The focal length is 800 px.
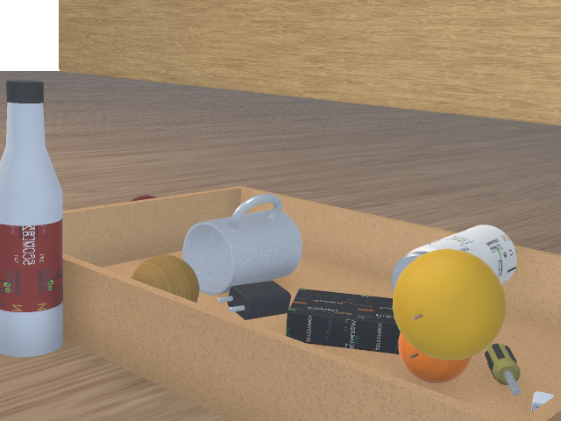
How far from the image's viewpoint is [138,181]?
1521 millimetres

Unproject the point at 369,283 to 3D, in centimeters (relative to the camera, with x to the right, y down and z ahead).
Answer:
(10.3, 8.5, 93.0)

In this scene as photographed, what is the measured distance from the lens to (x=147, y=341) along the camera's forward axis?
2.086 ft

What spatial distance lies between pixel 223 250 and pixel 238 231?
0.081 m

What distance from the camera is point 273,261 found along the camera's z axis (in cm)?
87.2

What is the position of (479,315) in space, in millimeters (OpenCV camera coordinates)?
(140, 74, 565)

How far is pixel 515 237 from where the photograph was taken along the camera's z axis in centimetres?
122.3

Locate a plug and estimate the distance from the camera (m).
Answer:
[258,300], 0.703 m

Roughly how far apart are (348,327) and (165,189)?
0.796m

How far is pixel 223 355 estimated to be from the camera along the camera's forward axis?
577 millimetres

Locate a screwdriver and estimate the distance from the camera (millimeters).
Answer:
[503,366], 660 millimeters

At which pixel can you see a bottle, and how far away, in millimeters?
(26, 233), 650 millimeters

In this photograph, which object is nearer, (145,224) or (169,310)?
(169,310)

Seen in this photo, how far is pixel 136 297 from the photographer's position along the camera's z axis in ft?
2.096

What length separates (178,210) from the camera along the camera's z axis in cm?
101.1

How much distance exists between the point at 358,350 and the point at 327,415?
210 mm

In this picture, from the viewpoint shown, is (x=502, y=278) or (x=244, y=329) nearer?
(x=244, y=329)

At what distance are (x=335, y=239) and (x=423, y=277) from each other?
417 millimetres

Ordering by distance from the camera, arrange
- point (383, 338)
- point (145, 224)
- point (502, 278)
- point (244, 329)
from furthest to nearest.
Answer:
point (145, 224) → point (502, 278) → point (383, 338) → point (244, 329)

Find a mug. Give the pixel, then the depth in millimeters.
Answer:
(250,245), 844 millimeters

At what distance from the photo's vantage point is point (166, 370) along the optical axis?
624mm
